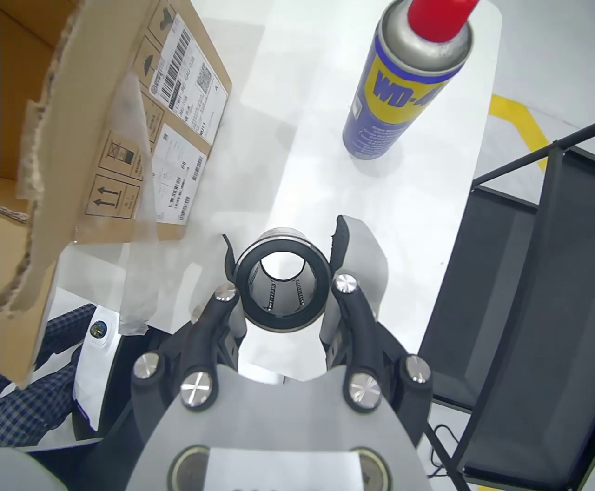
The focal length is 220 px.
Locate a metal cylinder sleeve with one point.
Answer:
(279,290)

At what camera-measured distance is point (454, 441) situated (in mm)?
830

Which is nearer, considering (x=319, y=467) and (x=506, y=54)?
(x=319, y=467)

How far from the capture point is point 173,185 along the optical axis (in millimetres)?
252

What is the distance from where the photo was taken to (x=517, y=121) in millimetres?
837

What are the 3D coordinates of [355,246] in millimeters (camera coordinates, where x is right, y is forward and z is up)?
(29, 98, -4)

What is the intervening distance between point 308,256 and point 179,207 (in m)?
0.232

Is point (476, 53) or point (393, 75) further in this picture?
point (476, 53)

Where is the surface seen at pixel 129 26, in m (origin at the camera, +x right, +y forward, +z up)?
(-0.103, 0.131, 0.138)

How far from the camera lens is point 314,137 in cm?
29.3

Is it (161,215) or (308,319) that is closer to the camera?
(308,319)

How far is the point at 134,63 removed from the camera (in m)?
0.155

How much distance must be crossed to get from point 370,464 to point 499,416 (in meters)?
0.678

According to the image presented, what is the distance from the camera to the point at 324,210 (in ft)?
0.960

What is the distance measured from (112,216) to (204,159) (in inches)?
5.88

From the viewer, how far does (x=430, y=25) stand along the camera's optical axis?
4.42 inches

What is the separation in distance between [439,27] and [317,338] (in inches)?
12.38

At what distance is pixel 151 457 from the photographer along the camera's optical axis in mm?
46
